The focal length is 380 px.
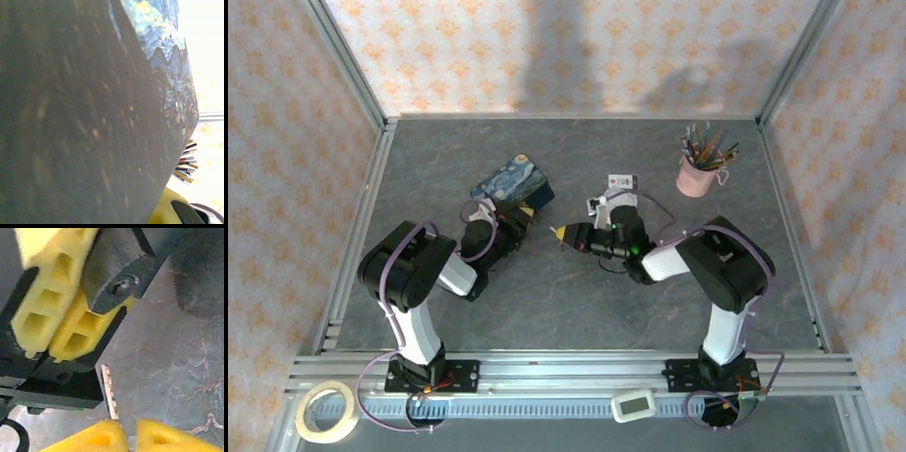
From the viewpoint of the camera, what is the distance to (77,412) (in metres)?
0.34

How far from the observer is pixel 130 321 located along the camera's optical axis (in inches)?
11.12

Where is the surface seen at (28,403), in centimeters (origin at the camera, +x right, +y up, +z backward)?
(-3.7, -2.8, -17.7)

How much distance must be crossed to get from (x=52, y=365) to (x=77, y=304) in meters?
0.03

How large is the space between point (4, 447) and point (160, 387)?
34.8 centimetres

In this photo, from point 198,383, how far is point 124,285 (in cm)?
8.8

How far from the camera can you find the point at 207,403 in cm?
19.1

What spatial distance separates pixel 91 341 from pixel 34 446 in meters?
0.30

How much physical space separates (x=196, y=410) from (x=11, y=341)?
0.10 m

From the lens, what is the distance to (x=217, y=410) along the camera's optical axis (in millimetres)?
183

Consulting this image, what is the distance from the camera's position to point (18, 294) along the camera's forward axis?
5.34 inches

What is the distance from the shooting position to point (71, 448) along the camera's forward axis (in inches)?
3.12

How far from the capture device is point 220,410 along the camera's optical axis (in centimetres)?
18.1

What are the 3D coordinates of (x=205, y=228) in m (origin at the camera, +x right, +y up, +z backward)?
(0.056, 0.067, -0.218)

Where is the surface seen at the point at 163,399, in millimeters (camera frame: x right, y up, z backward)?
(30, -34, -225)

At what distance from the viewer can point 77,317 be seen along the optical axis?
0.501 ft

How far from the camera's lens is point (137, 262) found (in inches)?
4.94
